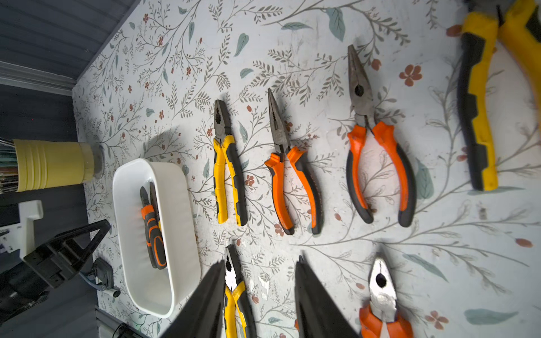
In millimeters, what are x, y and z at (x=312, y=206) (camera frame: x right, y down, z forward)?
(56, 43, 213)

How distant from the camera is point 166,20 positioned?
35.7 centimetres

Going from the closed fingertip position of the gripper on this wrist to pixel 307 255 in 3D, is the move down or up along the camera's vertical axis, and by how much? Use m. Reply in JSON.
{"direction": "down", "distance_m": 0.054}

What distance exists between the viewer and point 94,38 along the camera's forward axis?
546mm

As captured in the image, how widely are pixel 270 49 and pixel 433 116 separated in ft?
0.63

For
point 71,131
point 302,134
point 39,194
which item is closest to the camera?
point 302,134

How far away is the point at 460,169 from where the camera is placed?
0.16 m

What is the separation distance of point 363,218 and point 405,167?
59 mm

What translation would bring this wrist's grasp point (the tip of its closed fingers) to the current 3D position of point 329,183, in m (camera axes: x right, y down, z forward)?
(0.077, -0.031, 0.122)

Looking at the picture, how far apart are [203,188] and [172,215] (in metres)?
0.06

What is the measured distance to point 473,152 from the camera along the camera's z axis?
0.15 meters

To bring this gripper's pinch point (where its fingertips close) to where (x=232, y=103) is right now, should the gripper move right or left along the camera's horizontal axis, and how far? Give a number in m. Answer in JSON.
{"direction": "left", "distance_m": 0.046}

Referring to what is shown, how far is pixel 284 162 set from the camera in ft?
0.81

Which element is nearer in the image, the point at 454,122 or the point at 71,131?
the point at 454,122

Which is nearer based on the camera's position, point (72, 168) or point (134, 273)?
point (134, 273)

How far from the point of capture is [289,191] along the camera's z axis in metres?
0.24

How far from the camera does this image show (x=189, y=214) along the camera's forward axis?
1.132ft

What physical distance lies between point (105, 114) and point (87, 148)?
0.323ft

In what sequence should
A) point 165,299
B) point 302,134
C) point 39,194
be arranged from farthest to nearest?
1. point 39,194
2. point 165,299
3. point 302,134

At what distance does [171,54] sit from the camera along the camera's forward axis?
0.36m

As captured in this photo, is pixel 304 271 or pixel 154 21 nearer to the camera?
pixel 304 271

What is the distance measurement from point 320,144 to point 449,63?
124mm

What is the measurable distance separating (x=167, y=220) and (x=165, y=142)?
6.21 inches

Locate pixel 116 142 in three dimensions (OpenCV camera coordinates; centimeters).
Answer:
(-38.1, -5.5, 49.7)

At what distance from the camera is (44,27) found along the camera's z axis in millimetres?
489

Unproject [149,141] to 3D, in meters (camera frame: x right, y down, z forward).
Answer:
(-0.246, -0.048, 0.414)

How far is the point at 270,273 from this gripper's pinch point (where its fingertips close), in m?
0.20
